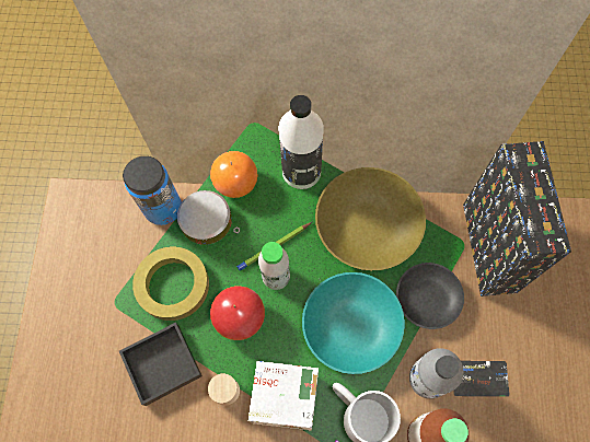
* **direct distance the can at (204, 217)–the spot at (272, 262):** 0.181 m
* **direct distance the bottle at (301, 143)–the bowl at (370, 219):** 0.199 m
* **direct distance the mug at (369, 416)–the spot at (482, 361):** 0.198 m
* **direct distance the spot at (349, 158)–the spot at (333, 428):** 0.928 m
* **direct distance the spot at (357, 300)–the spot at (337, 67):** 0.565 m
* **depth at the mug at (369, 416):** 0.895 m
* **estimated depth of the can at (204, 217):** 0.983 m
